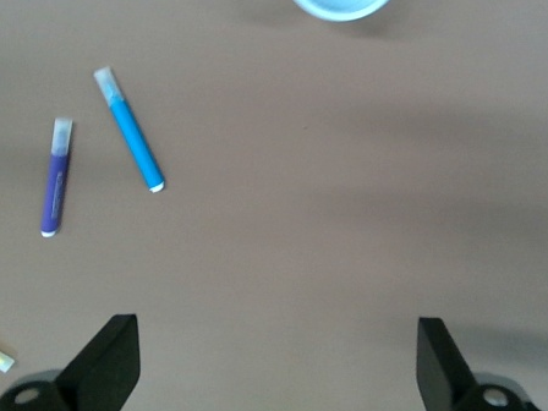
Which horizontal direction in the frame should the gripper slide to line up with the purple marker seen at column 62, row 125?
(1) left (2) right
1
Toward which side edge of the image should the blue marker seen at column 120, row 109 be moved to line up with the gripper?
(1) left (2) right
2
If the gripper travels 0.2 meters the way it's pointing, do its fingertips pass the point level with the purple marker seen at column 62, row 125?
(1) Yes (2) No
2
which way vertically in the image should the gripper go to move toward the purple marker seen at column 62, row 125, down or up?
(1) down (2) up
2
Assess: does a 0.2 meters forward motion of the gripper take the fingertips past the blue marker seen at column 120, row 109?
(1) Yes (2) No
2
